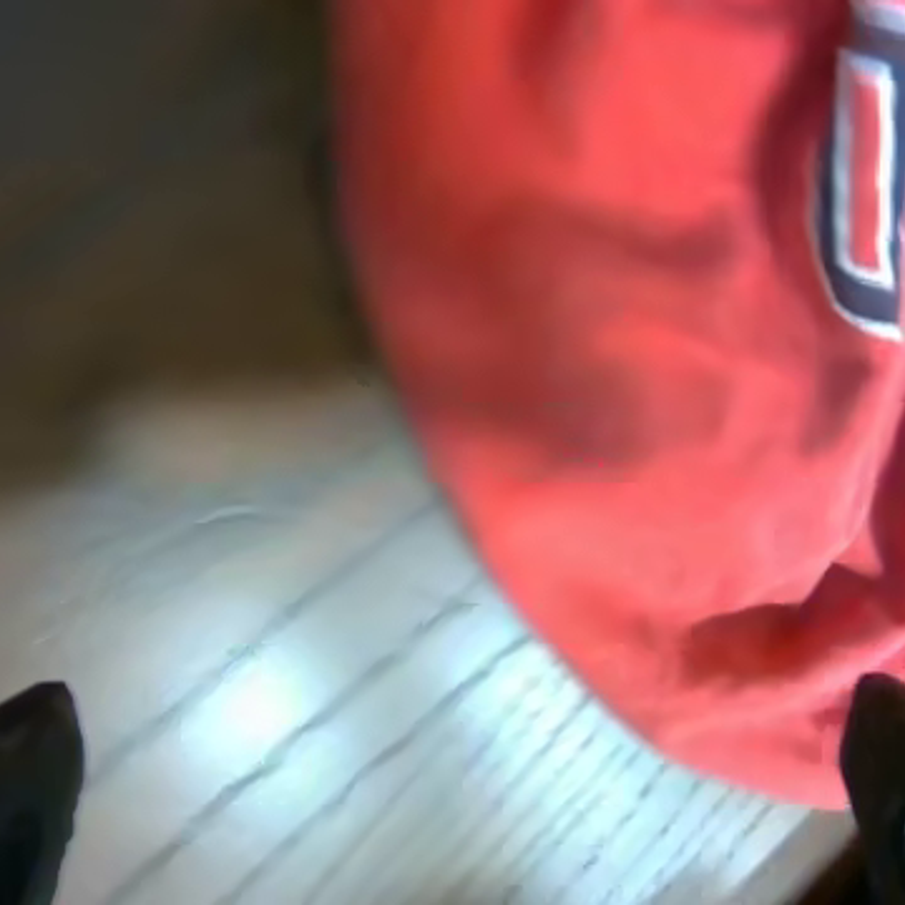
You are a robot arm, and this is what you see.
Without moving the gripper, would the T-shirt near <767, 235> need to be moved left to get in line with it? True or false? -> True
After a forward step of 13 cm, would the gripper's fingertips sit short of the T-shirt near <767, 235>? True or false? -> False
